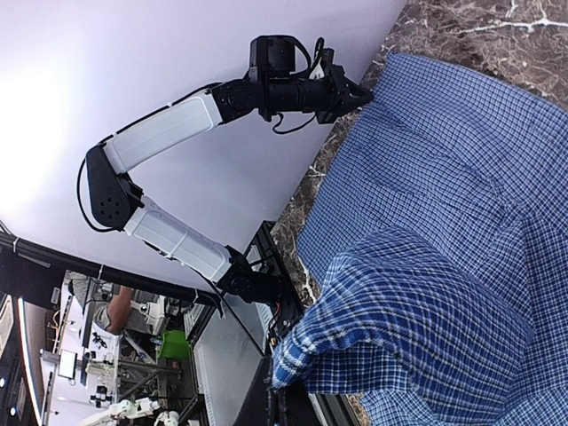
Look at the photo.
Operator: The surface at column 72, row 243 from the surface at column 508, row 387, distance? I need it in cm. Tell me briefly.
Robot: That's roughly 84.6 cm.
Operator: Compute the depth of the surface at column 72, row 243 in camera coordinates. I need it in cm. Tell me briefly.
Robot: Somewhere near 65.8 cm.
Operator: Depth of the surface at column 412, row 37 from the viewer? I need it in cm. Tell me briefly.
Robot: Close to 49.1 cm.
Operator: Tell me the distance from the viewpoint to the surface at column 508, row 387. I need it in cm. Tell me briefly.
Robot: Maybe 10.2 cm.
Operator: Say how far the surface at column 412, row 37 is from the surface at column 95, row 374. I need it in cm. Tell me briefly.
Robot: Around 369.6 cm.
Operator: In this photo, does the surface at column 137, row 260 lie less than 100 cm from the point the shot was taken from?
Robot: Yes.
